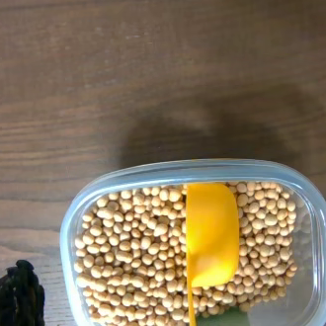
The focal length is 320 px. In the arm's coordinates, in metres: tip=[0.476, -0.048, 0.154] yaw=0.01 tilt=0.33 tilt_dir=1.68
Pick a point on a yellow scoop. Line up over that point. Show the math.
Yellow scoop: pixel (211, 232)
Where the gripper would land: (195, 207)
Gap right in the picture: about 0.010 m
Gap up in the picture: about -0.015 m
Picture right, in the arm's axes = (cos(yaw), sin(yaw)) = (cos(0.01), sin(0.01)) = (1.000, 0.010)
Picture up, in the arm's axes = (-sin(yaw), cos(yaw)) = (-0.010, 1.000)
Move = gap right * picture right + gap up * picture up = 0.010 * (1.000, 0.010) + (-0.015) * (-0.010, 1.000) = (0.010, -0.015) m
New position = tip + move = (0.476, -0.048) + (0.010, -0.015) = (0.486, -0.063) m
Distance to move = sqrt(0.010^2 + (-0.015)^2) = 0.018 m
Already lined up (within 0.02 m)? 0.018 < 0.02, so yes
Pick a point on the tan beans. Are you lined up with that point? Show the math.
Tan beans: pixel (142, 248)
Where the gripper would land: (195, 207)
Gap right in the picture: about -0.033 m
Gap up in the picture: about -0.028 m
Picture right, in the arm's axes = (cos(yaw), sin(yaw)) = (cos(0.01), sin(0.01)) = (1.000, 0.010)
Picture up, in the arm's axes = (-sin(yaw), cos(yaw)) = (-0.010, 1.000)
Move = gap right * picture right + gap up * picture up = -0.033 * (1.000, 0.010) + (-0.028) * (-0.010, 1.000) = (-0.033, -0.028) m
New position = tip + move = (0.476, -0.048) + (-0.033, -0.028) = (0.443, -0.076) m
Distance to move = sqrt((-0.033)^2 + (-0.028)^2) = 0.043 m
Lined up (within 0.02 m)? 0.043 >= 0.02, so no
